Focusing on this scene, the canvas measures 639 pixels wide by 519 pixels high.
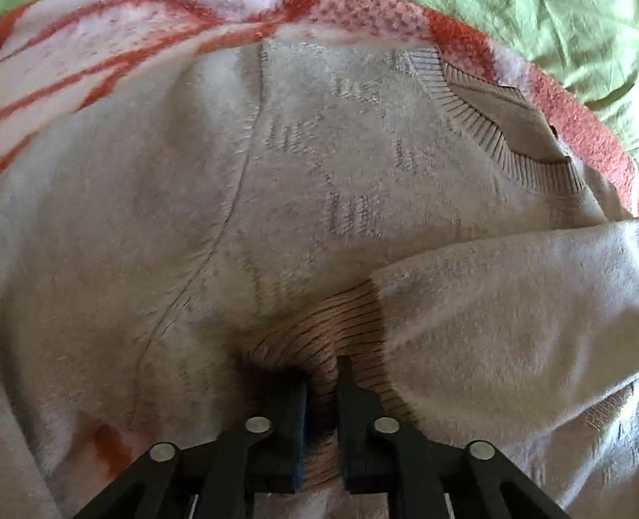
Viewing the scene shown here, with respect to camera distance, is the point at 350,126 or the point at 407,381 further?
the point at 350,126

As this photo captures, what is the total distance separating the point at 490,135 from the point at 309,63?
4.86 inches

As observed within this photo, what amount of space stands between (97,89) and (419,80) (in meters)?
0.203

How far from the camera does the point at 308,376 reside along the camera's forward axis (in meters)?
0.100

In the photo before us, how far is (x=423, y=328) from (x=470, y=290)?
0.031 meters

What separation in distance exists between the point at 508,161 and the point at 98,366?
256mm

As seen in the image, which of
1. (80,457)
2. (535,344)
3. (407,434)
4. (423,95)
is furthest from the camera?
(423,95)

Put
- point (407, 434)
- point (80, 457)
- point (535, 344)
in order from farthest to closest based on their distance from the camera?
point (535, 344) → point (80, 457) → point (407, 434)

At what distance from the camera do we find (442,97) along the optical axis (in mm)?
172

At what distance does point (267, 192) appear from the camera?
0.435 ft

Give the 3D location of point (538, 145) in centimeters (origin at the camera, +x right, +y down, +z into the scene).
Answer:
(16.3, -8.9, 18.2)

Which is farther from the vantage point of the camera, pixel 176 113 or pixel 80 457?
pixel 176 113

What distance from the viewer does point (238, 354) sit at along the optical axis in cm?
11.2

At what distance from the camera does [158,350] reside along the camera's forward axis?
0.357 ft

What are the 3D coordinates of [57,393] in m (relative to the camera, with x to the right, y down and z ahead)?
(-0.115, 0.055, 0.092)

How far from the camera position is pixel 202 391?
0.106 meters

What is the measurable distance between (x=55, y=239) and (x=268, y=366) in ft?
0.405

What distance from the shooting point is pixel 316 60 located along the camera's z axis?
0.516 feet

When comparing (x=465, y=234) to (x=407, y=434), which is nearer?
(x=407, y=434)

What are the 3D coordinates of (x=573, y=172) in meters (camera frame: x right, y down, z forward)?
(0.194, -0.072, 0.176)

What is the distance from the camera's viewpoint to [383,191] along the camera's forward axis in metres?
0.143

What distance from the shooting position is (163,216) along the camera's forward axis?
5.13 inches

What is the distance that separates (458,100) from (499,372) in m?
0.166
